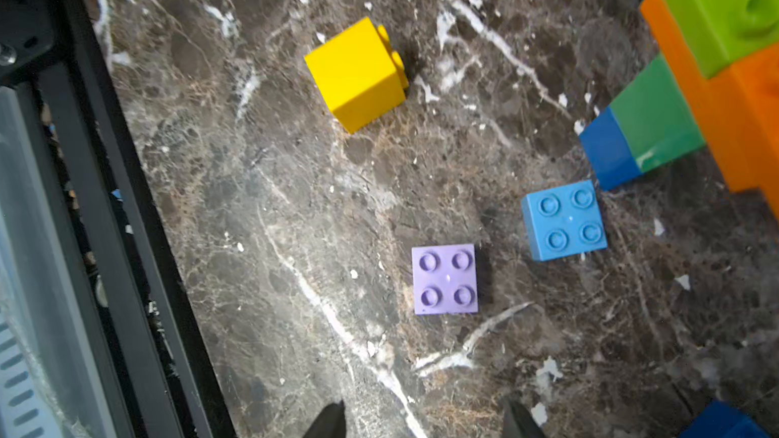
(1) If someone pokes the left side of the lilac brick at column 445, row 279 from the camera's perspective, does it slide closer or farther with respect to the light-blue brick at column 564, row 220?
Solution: closer
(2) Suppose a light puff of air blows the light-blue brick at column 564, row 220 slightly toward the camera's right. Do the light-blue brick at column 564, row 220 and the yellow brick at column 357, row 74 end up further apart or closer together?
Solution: further apart
